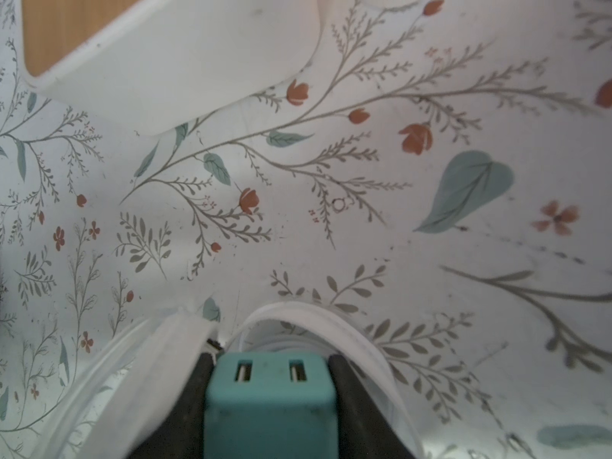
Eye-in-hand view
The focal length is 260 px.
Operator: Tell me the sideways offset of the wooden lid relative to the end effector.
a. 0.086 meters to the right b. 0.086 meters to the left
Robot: b.
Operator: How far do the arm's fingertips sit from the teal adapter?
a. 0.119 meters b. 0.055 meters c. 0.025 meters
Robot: c.
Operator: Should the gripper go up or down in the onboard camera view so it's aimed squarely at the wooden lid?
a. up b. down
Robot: a.
